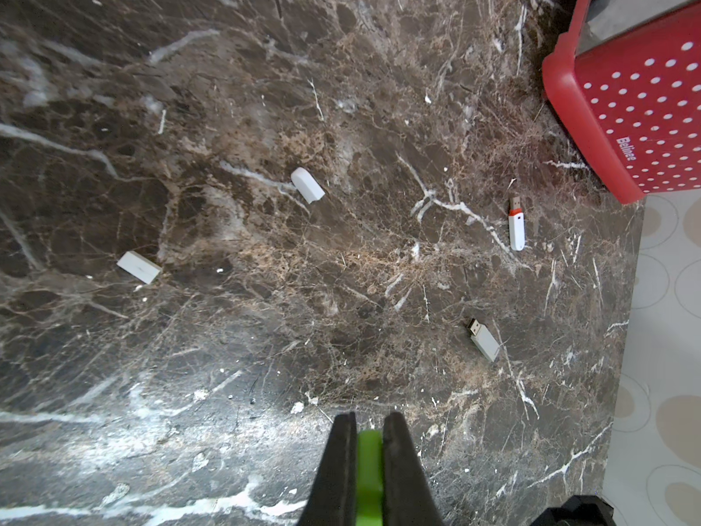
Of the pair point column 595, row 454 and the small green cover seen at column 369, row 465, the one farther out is point column 595, row 454.
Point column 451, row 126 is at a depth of 26.5 cm.
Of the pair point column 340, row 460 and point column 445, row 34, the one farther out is point column 445, row 34.
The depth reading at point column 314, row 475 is 22.1 cm.
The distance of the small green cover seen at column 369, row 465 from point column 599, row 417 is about 60.1 cm.
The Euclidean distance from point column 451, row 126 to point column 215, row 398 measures 27.4 cm.
